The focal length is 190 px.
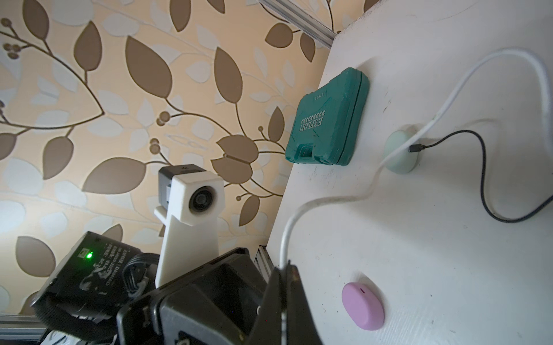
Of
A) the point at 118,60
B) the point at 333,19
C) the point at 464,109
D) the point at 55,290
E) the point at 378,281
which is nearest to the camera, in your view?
the point at 55,290

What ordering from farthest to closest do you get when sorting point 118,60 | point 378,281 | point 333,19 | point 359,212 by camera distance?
point 333,19, point 118,60, point 359,212, point 378,281

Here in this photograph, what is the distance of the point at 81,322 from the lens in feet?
0.55

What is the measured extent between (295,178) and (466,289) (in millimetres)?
438

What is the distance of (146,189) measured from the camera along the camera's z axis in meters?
0.56

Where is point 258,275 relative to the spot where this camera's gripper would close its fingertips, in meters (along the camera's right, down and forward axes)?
(-0.020, 0.034, 0.070)

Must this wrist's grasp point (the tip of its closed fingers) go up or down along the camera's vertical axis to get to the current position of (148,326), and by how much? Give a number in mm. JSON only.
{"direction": "down", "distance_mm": 53}

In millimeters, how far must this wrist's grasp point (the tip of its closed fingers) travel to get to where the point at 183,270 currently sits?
112

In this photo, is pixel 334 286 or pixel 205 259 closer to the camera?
pixel 205 259

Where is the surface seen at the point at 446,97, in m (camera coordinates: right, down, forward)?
(0.218, -0.088, 0.256)

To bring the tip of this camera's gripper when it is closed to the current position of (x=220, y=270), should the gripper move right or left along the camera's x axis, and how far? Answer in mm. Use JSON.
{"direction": "left", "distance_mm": 52}

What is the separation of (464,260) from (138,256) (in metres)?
0.33

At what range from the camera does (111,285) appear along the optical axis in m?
0.18

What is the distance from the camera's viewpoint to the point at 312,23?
639 millimetres

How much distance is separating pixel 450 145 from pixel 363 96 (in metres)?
0.20

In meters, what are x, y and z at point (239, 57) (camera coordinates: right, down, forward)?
(-0.130, -0.325, 0.603)

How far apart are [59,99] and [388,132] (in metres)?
0.74

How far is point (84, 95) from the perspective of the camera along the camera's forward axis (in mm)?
483

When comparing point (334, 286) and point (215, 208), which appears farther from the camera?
point (334, 286)

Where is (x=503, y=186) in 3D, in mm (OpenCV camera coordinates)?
(213, 16, 185)

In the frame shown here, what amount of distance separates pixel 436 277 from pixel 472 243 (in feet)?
0.17

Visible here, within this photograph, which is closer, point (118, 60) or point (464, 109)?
point (464, 109)

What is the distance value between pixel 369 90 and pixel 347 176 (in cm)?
17.2

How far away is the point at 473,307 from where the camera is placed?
7.15 inches

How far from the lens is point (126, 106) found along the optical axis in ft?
1.70

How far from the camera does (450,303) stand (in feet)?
0.65

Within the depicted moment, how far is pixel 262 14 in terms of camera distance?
2.002 ft
